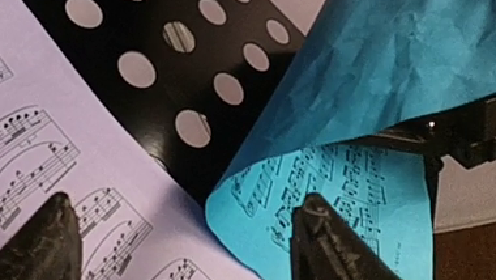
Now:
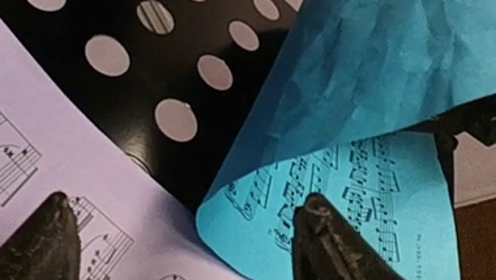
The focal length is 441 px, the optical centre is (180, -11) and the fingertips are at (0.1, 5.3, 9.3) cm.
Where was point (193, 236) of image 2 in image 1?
[203, 225]
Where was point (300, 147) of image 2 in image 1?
[287, 148]
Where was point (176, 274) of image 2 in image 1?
[186, 258]
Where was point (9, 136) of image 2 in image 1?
[53, 134]
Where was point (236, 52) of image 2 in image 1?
[248, 72]
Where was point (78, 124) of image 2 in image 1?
[111, 128]
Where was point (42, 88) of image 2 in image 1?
[81, 95]
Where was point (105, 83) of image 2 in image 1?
[134, 93]
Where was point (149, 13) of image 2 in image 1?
[173, 34]
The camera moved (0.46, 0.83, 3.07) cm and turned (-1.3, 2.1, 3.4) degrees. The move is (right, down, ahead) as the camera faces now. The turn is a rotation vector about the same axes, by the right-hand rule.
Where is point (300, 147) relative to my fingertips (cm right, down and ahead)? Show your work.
In image 1: (287, 148)
Lens distortion: too large to triangulate
Depth ≈ 12.9 cm
Right of the camera ≈ 3.8 cm
Down from the camera ≈ 5.0 cm
Offset = (right, down, depth) - fingertips = (3.8, 5.0, 12.9) - (0.1, 5.3, 9.3) = (3.7, -0.3, 3.6) cm
Between the fingers? no
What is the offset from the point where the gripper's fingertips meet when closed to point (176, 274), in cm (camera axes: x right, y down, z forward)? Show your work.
In image 1: (186, 258)
Lens distortion: large, but it has little effect on this depth
Without the rotation = (186, 258) rotated by (1.3, -2.1, -3.4) degrees = (185, 244)
Disparity in y = 244 - 274 = -30 px
Pixels from centre = 244 - (-11) = 255 px
Depth = (focal length × move down - pixels from centre × move ahead) / disparity = (441 × 0.83 - 255 × 3.07) / (-30) = (366.03 - 782.85) / (-30) = -416.82 / (-30) = 13.9 cm
Right of the camera ≈ -0.1 cm
Down from the camera ≈ 10.4 cm
Offset = (right, down, depth) - fingertips = (-0.1, 10.4, 13.9) - (0.1, 5.3, 9.3) = (-0.2, 5.1, 4.6) cm
Between the fingers? no
